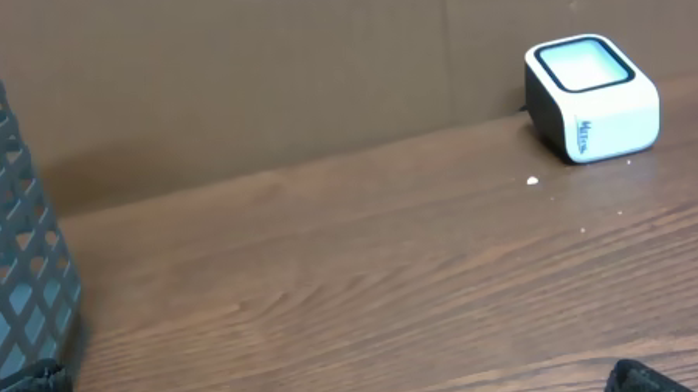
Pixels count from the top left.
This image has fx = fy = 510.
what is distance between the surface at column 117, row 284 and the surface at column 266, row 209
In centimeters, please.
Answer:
Straight line: 16.3 cm.
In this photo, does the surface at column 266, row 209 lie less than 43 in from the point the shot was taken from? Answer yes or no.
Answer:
yes
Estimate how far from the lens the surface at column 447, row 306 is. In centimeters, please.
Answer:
The surface at column 447, row 306 sits about 35.4 cm away.
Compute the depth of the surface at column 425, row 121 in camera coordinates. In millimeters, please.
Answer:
It's roughly 629 mm from the lens.
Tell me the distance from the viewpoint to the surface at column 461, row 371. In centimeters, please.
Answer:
About 30.1 cm.
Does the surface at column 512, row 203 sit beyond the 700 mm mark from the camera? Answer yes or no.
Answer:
no
